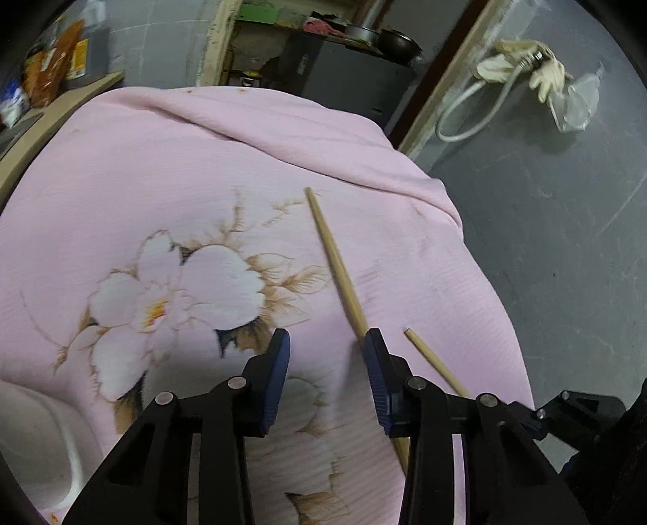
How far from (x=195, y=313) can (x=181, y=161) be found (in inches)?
5.09

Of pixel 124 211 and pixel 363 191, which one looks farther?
pixel 363 191

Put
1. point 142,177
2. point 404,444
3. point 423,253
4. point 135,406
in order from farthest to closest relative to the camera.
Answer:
1. point 423,253
2. point 142,177
3. point 404,444
4. point 135,406

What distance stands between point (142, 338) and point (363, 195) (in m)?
0.20

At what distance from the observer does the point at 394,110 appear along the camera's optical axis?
101.4 cm

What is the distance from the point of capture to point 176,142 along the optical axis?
16.7 cm

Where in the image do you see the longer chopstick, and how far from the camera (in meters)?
[336,266], 0.160 meters

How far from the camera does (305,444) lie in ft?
0.31

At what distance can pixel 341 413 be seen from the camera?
0.11 meters

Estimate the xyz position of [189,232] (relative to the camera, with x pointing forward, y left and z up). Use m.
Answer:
(0.132, 0.082, 0.024)

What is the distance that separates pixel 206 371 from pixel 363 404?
8.1 cm

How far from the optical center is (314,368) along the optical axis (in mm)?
120

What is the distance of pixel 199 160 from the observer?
167 millimetres

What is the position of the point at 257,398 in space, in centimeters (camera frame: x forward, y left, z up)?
(7.6, 2.3, -4.4)

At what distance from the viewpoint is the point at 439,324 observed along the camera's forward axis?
163 millimetres

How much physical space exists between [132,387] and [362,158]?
260mm

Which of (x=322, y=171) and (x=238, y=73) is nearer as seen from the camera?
(x=322, y=171)

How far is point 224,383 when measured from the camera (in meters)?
0.08

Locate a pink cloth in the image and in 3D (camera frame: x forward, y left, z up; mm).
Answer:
[170,170], at (151, 118, 78)

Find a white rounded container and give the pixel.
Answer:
[44,444]

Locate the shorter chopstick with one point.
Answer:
(437, 364)
